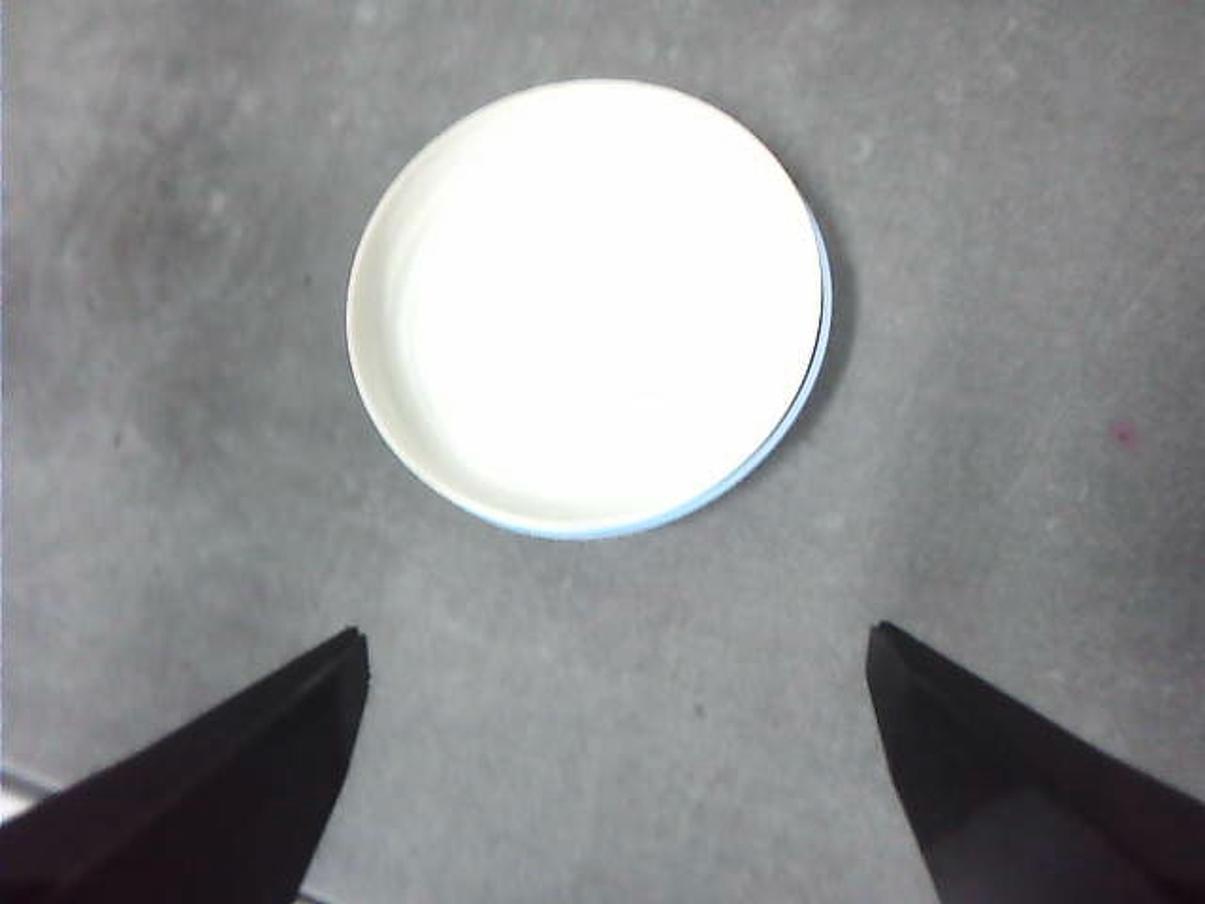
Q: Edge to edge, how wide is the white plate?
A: 8.1 inches
